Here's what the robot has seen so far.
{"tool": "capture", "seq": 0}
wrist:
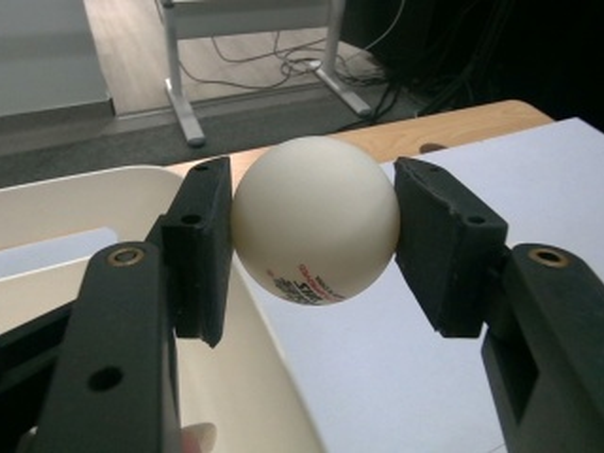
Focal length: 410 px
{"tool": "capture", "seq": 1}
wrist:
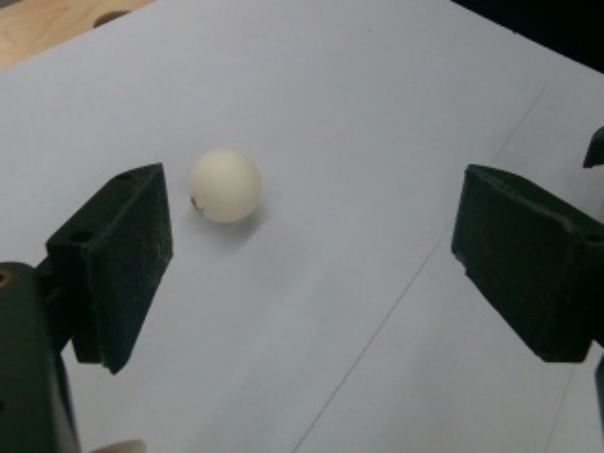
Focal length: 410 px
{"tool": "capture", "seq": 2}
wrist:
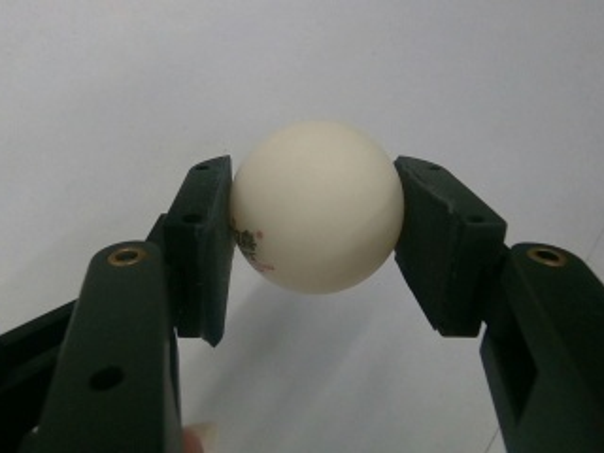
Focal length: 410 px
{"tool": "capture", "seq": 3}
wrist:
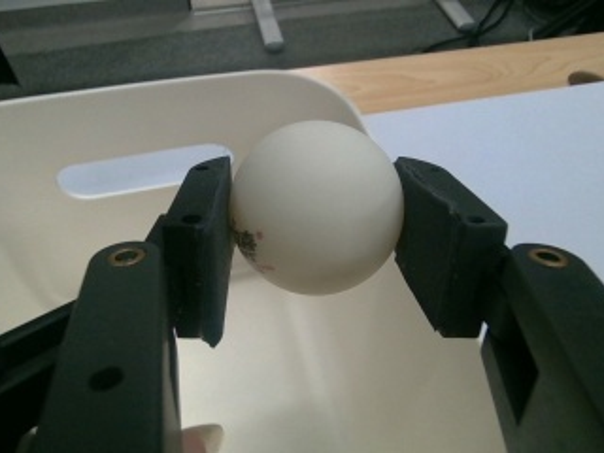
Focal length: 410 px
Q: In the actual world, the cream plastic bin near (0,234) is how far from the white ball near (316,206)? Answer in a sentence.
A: My estimate is 17.3 centimeters.
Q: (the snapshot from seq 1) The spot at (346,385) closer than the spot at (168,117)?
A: Yes
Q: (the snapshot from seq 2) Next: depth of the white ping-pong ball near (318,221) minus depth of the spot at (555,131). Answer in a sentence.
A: My estimate is -12.2 centimeters.
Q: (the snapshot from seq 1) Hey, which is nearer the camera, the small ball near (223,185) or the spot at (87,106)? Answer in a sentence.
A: That's the small ball near (223,185).
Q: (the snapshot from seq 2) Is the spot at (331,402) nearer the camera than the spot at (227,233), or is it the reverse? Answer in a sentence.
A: The spot at (227,233) is the nearer one.
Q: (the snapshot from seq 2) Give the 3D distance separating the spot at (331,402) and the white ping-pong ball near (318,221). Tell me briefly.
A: Around 8.0 centimeters, point to point.
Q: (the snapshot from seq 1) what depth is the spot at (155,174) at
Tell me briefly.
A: Depth: 9.8 centimeters.
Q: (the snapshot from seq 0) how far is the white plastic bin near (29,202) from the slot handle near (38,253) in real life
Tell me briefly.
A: About 16.9 centimeters apart.
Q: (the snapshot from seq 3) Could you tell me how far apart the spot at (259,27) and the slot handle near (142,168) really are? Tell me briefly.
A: Somewhere around 141.0 centimeters.
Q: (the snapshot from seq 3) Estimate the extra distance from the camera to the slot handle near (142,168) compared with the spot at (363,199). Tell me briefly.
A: 22.1 centimeters behind.
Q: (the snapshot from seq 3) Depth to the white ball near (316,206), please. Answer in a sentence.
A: The depth is 9.7 centimeters.
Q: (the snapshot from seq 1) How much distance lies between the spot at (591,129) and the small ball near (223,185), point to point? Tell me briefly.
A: Just about 30.6 centimeters.
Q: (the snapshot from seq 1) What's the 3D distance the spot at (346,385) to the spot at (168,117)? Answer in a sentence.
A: My estimate is 20.2 centimeters.
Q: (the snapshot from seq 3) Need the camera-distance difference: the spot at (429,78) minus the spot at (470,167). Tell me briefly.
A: By about 9.5 centimeters.
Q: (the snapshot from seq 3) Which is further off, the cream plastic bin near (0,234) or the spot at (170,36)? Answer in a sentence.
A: My answer is the spot at (170,36).
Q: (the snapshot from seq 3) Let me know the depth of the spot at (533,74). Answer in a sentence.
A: I'd say 46.7 centimeters.
